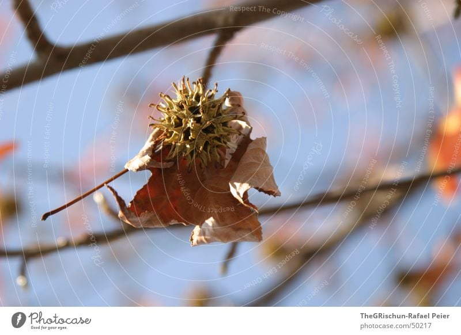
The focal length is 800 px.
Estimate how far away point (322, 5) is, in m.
0.415
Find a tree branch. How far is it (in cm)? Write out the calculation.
Position in the image: (217, 50)
Endpoints: (203, 82), (229, 28)
Size in pixels = √((229 − 203)² + (82 − 28)²) = 60 px
Real size ≈ 3.1 cm
Depth = focal length × real size ÷ size in pixels = 800 × 3.1 ÷ 60 = 41.3 cm
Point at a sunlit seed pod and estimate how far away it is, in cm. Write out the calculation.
Position in the image: (195, 123)
Endpoints: (179, 82), (210, 161)
Size in pixels = √((210 − 179)² + (161 − 82)²) = 85 px
Real size ≈ 3.7 cm
Depth = focal length × real size ÷ size in pixels = 800 × 3.7 ÷ 85 = 34.8 cm
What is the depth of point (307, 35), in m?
0.422
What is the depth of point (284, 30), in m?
0.416
